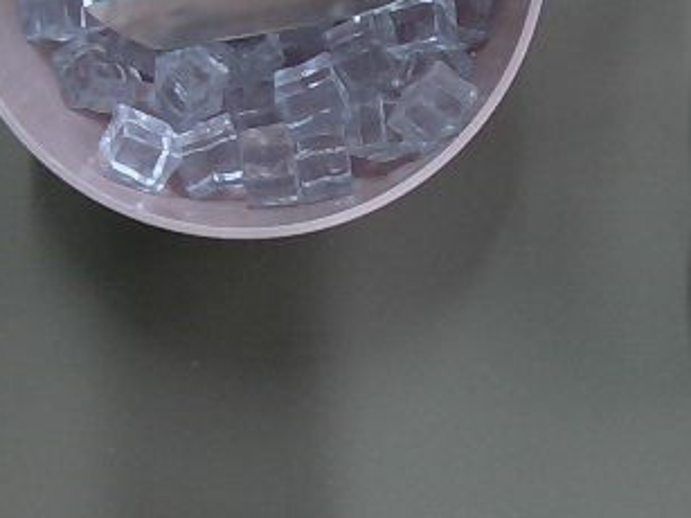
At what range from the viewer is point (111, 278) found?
443 millimetres

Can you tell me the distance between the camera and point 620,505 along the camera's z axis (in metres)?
0.419

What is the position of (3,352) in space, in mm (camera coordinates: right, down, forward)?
(-142, 39, 445)

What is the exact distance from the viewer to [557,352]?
16.72 inches

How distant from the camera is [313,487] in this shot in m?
0.431

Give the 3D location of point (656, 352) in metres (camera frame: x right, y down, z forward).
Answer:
(0.128, 0.039, 0.421)

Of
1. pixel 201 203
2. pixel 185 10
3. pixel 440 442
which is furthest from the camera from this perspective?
pixel 440 442

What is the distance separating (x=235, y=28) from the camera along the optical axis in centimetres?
36.5

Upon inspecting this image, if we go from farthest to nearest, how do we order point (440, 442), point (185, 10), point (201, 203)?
point (440, 442) > point (201, 203) > point (185, 10)

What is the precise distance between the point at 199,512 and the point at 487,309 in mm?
145

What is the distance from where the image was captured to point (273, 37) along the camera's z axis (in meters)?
0.379

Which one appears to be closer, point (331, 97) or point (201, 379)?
point (331, 97)

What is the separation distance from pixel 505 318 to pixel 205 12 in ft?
0.561

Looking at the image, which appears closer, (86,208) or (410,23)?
(410,23)

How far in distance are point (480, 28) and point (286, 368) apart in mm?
162

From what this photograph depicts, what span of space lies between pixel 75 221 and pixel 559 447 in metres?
0.222

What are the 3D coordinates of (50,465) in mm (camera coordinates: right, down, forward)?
(-121, 85, 441)

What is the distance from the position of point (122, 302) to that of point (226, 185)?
8.6cm

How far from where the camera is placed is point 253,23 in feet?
1.188

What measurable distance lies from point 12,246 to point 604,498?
0.267 m

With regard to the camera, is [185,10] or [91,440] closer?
[185,10]

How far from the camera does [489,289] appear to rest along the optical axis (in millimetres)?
428

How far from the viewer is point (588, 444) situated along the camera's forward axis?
42.2 centimetres
